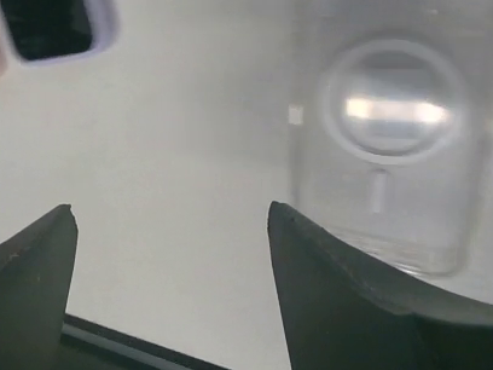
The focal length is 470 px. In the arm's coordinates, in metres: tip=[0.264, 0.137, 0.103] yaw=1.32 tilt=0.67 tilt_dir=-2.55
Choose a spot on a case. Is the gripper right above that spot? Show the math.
Case: at (405, 77)
Spot straight below the gripper: (273, 118)
Gap right in the image: about 0.053 m
Gap up in the image: about 0.028 m
Image right, in the arm's axes = (cos(yaw), sin(yaw)) = (cos(1.32), sin(1.32)) = (0.248, 0.969)
Image up, in the arm's axes = (-sin(yaw), cos(yaw)) = (-0.969, 0.248)
Move = gap right * image right + gap up * image up = 0.053 * (0.248, 0.969) + 0.028 * (-0.969, 0.248) = (-0.014, 0.058) m
Target = tip + move = (0.264, 0.137) + (-0.014, 0.058) = (0.250, 0.195) m
Length of the move = sqrt((-0.014)^2 + 0.058^2) = 0.060 m
Lined up (within 0.02 m)? 0.060 >= 0.02, so no
